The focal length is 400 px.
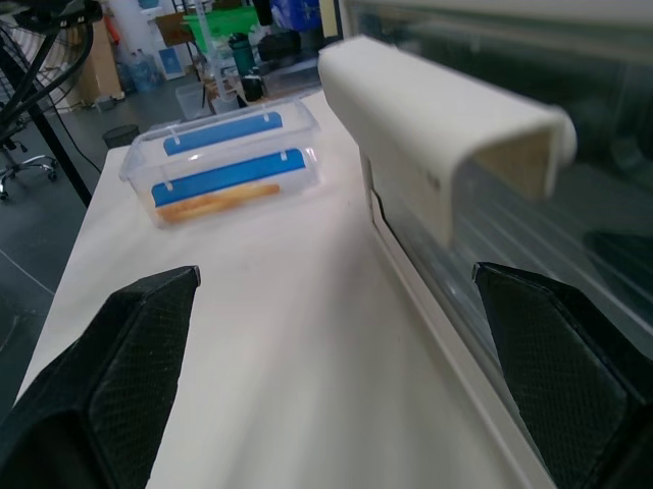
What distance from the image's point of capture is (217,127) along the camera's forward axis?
0.50m

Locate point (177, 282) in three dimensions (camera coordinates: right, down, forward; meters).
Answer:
(-0.031, 0.009, 0.088)

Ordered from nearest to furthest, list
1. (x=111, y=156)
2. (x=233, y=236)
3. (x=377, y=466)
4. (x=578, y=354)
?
(x=578, y=354) → (x=377, y=466) → (x=233, y=236) → (x=111, y=156)

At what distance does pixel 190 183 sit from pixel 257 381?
8.86 inches

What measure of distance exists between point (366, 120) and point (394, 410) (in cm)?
15.5

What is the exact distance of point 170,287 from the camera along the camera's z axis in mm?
85

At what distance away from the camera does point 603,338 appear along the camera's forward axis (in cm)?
6.3

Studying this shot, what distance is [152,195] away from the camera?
0.39m

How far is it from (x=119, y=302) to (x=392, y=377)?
0.18 metres

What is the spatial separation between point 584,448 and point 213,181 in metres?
0.38

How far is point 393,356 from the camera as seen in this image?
23.9 centimetres

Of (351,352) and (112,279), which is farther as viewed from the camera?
(112,279)

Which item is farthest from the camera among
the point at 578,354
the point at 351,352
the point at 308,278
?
the point at 308,278

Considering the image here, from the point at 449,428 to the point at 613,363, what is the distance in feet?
0.52

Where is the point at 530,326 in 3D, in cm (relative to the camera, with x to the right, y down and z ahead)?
(4.1, 1.6, 7.8)

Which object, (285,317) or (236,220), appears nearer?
(285,317)

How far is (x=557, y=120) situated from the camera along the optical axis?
0.239 feet

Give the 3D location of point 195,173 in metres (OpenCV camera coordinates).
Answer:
(-0.121, -0.068, 0.395)

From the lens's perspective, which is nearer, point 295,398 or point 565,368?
point 565,368

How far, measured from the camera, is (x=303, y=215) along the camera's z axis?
40.1 cm

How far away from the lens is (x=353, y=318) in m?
0.27

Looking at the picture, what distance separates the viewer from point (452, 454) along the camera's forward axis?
0.19 meters

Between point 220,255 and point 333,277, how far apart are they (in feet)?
0.39
